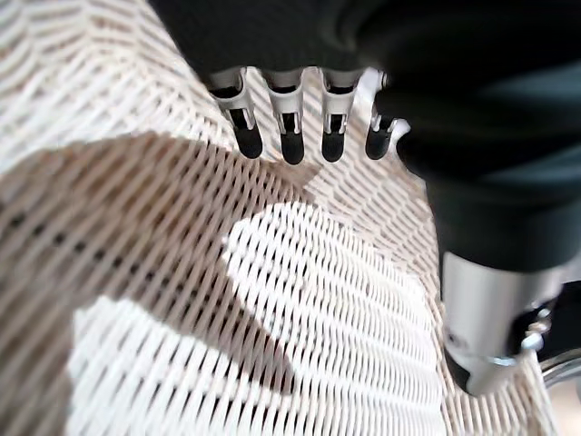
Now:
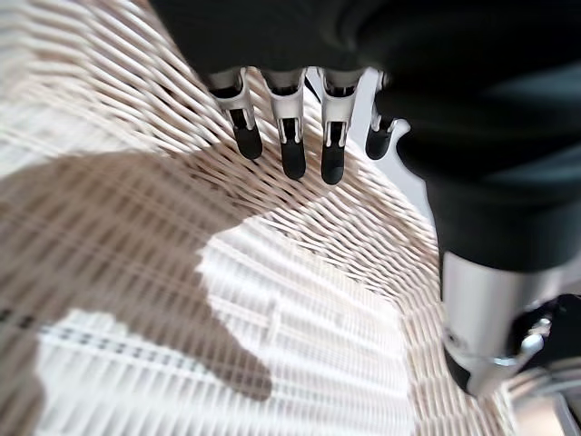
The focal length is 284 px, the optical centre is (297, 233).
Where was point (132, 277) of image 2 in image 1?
[186, 230]
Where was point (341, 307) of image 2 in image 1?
[370, 279]
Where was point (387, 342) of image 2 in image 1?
[414, 317]
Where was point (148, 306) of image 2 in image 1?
[201, 257]
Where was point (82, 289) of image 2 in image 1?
[145, 235]
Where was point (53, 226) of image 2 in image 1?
[118, 178]
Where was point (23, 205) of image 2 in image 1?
[92, 157]
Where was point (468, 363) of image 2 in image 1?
on the gripper
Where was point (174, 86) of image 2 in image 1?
hidden
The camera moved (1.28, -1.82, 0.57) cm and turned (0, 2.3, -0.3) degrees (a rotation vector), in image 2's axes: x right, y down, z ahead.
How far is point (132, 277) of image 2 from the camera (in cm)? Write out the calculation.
In image 1: (186, 230)
Lens distortion: small
Without the rotation = (186, 230) rotated by (0, -2.3, 0.3) degrees = (173, 229)
Parallax in y = 229 - 277 = -48 px
Pixels from centre = 229 - 233 = -4 px
Depth = (focal length * move down - pixels from centre * move ahead) / parallax = (284 * (-1.82) - (-4) * 0.57) / (-48) = (-516.88 - (-2.28)) / (-48) = -514.6 / (-48) = 10.7 cm
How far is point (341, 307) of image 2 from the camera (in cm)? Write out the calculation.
In image 1: (370, 279)
Lens distortion: small
Without the rotation = (370, 279) rotated by (0, -2.3, 0.3) degrees = (358, 279)
Parallax in y = 279 - 307 = -28 px
Pixels from centre = 279 - 233 = 46 px
Depth = (focal length * move down - pixels from centre * move ahead) / parallax = (284 * (-1.82) - 46 * 0.57) / (-28) = (-516.88 - 26.22) / (-28) = -543.1 / (-28) = 19.4 cm
